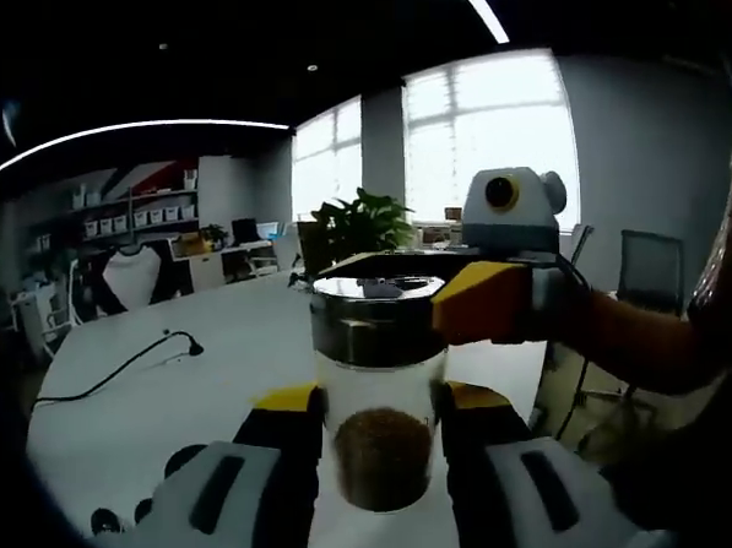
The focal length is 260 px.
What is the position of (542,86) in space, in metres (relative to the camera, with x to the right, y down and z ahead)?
(1.516, -1.666, 1.404)

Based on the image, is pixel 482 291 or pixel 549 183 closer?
pixel 482 291

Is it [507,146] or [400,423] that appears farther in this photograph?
[507,146]

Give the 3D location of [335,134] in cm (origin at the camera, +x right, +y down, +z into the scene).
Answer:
(-45.8, -196.1, 324.1)

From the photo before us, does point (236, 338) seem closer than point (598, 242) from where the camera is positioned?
Yes

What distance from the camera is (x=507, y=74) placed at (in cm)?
159.0

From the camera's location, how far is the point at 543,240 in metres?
0.14

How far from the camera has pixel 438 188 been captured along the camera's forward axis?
240.9cm

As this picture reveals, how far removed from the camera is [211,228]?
276.1 centimetres

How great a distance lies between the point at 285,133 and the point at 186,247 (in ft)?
9.20

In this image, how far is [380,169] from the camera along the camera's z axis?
2760 mm

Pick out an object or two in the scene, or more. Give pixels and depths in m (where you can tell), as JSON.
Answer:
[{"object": "upright seasoning bottle", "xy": [377, 399], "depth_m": 0.078}, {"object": "white bench", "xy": [167, 399]}]

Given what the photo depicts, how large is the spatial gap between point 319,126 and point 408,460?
4.16 m

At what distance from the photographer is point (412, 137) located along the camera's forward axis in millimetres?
2468

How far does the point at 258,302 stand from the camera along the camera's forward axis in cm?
83.4

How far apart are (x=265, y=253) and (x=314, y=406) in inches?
135.08

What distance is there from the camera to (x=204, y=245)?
8.243 feet

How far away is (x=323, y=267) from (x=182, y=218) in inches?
169.45
